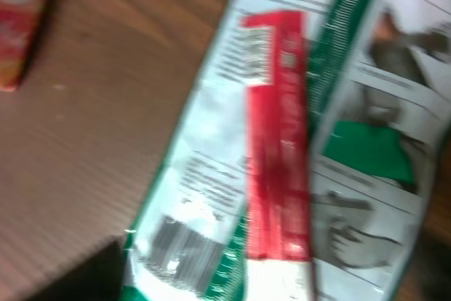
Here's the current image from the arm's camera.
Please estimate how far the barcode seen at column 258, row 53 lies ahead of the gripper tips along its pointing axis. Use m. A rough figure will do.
0.09 m from the fingertips.
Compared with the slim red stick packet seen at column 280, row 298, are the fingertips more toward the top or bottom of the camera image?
The fingertips are closer to the top edge than the slim red stick packet seen at column 280, row 298.
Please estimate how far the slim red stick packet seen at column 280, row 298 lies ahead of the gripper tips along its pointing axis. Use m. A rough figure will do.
0.04 m from the fingertips.
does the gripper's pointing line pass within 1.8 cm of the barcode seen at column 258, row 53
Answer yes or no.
No.
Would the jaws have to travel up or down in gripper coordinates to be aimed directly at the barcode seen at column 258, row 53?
Shift up.
